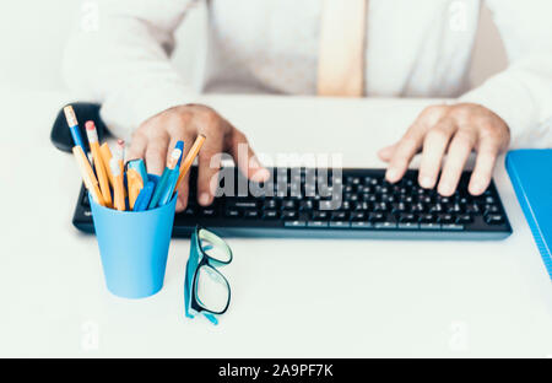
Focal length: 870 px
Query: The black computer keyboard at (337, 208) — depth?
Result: Roughly 948 mm from the viewpoint.
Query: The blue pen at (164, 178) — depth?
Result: Roughly 809 mm from the viewpoint.
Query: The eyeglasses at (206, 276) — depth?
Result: Roughly 885 mm from the viewpoint.
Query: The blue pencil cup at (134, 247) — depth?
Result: Roughly 812 mm from the viewpoint.
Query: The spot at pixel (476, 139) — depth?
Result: Roughly 1058 mm from the viewpoint.
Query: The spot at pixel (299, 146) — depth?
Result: Roughly 1109 mm from the viewpoint.
